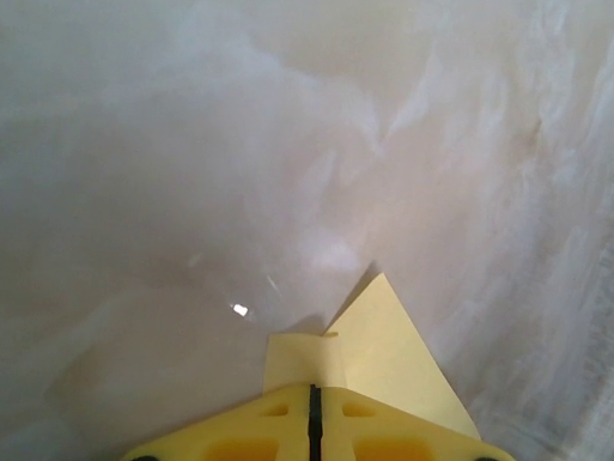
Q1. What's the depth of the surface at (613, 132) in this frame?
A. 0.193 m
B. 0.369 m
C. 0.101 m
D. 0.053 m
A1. A

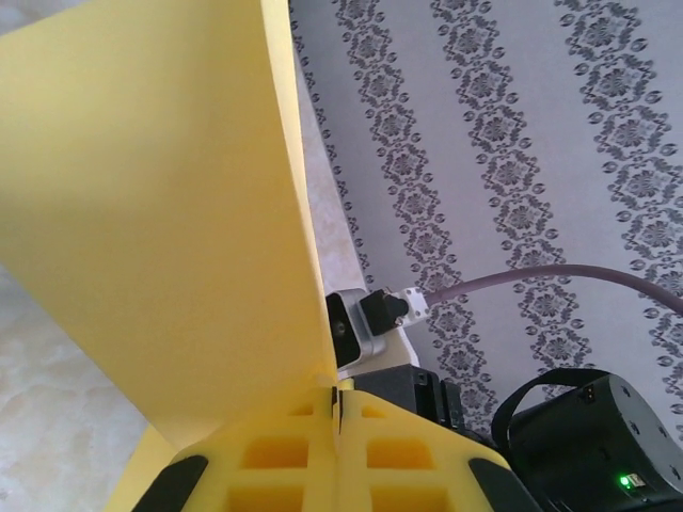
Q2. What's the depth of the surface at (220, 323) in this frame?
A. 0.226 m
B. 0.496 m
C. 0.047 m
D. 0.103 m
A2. D

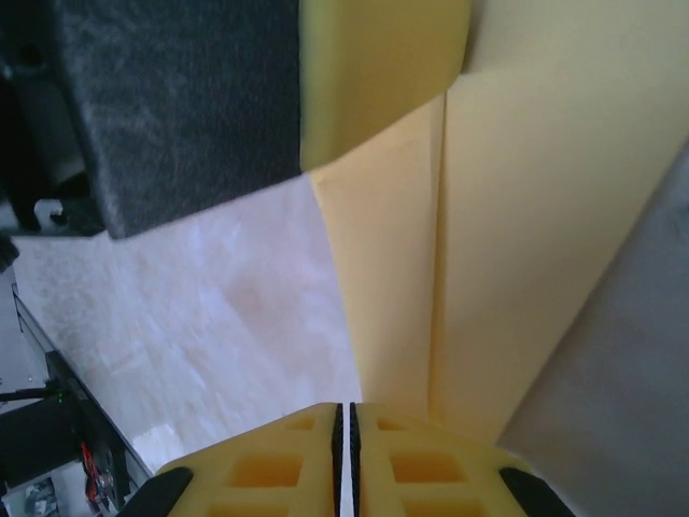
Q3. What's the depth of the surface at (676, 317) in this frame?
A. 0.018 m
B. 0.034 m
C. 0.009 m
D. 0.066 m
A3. D

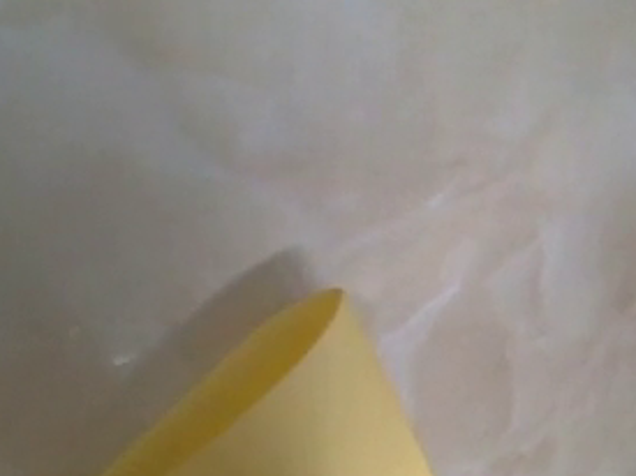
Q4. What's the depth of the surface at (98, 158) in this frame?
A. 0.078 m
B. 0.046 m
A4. A

